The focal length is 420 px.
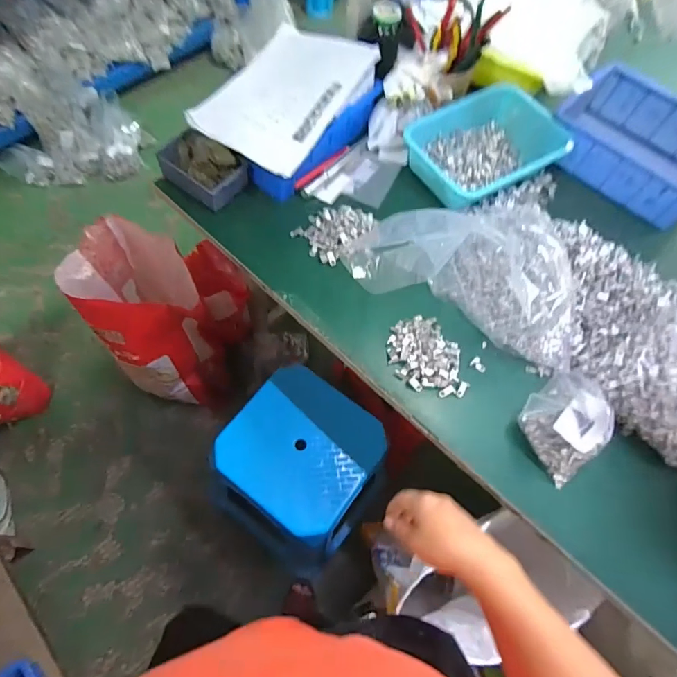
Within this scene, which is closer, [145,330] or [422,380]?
[422,380]

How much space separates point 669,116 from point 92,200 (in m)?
1.763

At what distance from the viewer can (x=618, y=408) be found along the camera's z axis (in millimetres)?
621

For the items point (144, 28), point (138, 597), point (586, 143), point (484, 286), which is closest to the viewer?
point (484, 286)

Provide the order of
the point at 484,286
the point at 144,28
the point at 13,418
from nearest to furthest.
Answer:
the point at 484,286 → the point at 13,418 → the point at 144,28

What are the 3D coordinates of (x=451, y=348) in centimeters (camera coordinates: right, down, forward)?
(16.9, 1.9, 67.4)

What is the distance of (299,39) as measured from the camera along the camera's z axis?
2.658 ft

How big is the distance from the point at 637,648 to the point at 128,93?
2.283 m

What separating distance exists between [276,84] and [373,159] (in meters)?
0.218

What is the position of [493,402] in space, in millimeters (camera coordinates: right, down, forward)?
(244, 107, 709)

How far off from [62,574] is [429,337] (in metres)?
1.152

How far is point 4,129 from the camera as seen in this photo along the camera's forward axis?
1.544 m

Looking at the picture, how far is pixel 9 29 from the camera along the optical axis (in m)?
1.481

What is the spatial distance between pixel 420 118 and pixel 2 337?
1.540 m

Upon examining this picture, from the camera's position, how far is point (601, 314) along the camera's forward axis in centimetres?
68.1

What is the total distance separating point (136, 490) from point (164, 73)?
5.767 ft

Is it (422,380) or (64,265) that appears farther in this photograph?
(64,265)

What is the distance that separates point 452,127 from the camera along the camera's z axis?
86.9 cm

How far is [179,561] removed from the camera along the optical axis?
1.117 meters

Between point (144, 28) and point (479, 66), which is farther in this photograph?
point (144, 28)

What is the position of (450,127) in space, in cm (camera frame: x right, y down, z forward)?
(20.3, -39.3, 86.9)

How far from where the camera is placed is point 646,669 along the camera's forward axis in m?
0.606

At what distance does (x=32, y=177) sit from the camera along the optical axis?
155.4cm
